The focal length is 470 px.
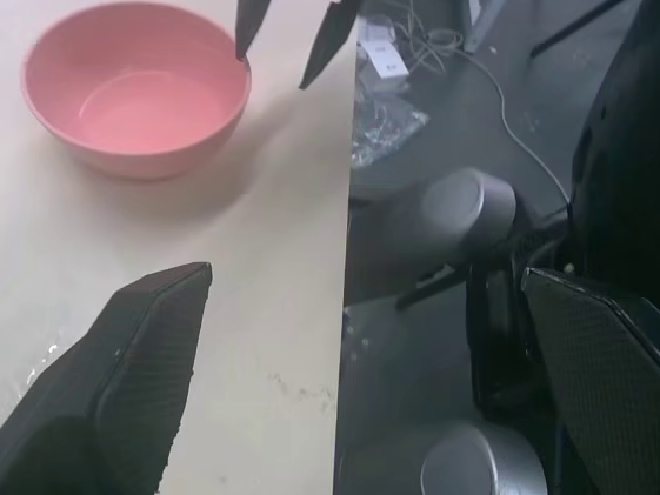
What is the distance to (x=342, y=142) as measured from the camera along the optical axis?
0.349 m

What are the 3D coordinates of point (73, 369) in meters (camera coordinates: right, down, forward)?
(-0.034, 0.017, 0.062)

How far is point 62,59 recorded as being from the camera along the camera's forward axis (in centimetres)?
30.9

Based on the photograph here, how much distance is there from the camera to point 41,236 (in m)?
0.282

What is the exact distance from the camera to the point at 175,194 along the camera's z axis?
1.007 ft

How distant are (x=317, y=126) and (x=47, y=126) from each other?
6.94 inches

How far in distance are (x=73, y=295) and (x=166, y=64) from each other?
0.179 m

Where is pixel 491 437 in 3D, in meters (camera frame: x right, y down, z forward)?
(0.123, 0.146, 0.349)

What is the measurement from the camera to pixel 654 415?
0.206 feet

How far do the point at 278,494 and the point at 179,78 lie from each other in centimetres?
28.6

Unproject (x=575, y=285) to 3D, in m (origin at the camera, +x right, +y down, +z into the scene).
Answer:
(0.046, 0.007, 0.086)

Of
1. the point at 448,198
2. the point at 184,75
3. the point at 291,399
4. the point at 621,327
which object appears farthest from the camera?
the point at 448,198

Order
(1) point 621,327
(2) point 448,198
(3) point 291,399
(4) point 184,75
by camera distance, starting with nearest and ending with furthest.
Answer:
1. (1) point 621,327
2. (3) point 291,399
3. (4) point 184,75
4. (2) point 448,198

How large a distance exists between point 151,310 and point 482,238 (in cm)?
41.0

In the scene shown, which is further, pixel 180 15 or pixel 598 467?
pixel 180 15

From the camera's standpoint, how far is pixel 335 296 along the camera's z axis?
29.0cm

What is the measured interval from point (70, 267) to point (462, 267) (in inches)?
13.86

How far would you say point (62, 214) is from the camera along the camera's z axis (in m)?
0.290

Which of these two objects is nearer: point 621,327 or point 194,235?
point 621,327

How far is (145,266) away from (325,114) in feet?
0.576

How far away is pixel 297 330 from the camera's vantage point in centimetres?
27.6

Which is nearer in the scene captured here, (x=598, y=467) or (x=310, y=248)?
(x=598, y=467)

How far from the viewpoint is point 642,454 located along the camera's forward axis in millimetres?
64
